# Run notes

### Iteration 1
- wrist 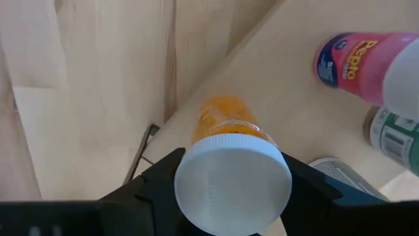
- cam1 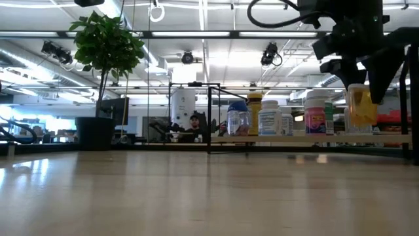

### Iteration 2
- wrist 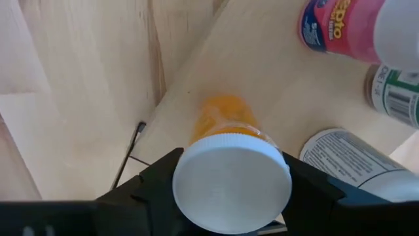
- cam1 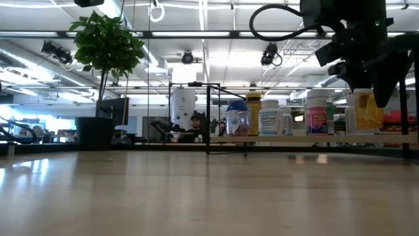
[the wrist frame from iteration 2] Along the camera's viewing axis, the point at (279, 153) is 7 centimeters out.
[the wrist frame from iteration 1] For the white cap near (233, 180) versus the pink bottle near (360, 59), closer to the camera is the white cap.
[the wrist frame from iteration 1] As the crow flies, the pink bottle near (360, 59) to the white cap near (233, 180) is 10 centimeters.
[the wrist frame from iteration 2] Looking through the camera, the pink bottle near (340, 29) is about 11 centimeters away.
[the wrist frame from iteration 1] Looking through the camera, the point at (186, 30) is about 18 centimeters away.
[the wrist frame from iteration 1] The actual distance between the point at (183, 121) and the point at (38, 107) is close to 14 centimeters.
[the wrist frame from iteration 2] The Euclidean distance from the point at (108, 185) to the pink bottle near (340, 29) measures 23 centimeters.
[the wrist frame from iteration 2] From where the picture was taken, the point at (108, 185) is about 22 centimeters away.
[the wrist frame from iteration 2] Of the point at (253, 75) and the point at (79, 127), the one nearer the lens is the point at (253, 75).
